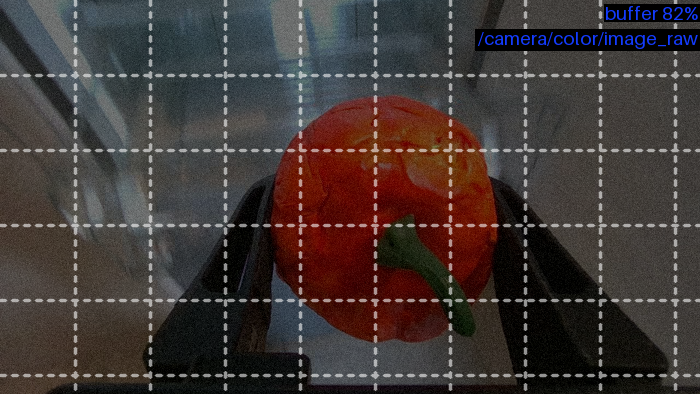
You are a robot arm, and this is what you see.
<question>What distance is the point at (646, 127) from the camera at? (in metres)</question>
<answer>0.273 meters.</answer>
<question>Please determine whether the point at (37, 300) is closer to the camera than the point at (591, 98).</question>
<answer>No.</answer>
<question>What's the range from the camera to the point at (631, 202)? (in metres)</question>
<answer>0.303 meters.</answer>
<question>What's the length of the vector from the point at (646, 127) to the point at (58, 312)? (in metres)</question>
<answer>1.118 meters.</answer>
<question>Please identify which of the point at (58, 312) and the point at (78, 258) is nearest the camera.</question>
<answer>The point at (78, 258).</answer>
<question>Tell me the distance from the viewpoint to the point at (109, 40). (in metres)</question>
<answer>0.429 meters.</answer>
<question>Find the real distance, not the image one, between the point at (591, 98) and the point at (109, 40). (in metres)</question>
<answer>0.535 meters.</answer>
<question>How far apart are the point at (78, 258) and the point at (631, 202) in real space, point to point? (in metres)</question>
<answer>0.883 meters.</answer>
